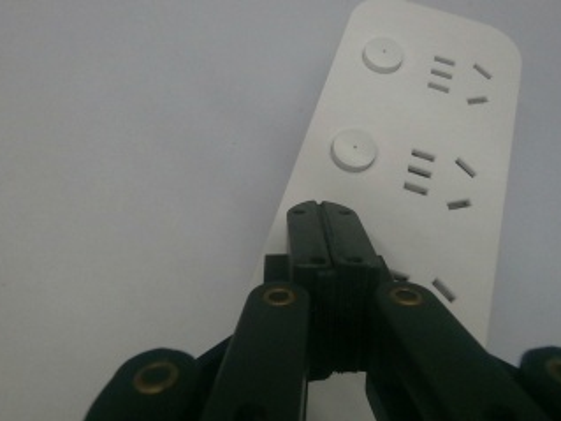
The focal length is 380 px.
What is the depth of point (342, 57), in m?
0.139
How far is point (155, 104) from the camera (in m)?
0.165
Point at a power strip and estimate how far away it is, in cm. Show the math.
Pixel: (431, 132)
Endpoints: (311, 118), (505, 192)
Span in pixels = sqrt((505 - 311)**2 + (192 - 118)**2) = 208 px
True span ~ 6.7 cm
Distance = focal length * true span / span in pixels = 380 * 6.7 / 208 = 12.2 cm
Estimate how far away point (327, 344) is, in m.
0.075
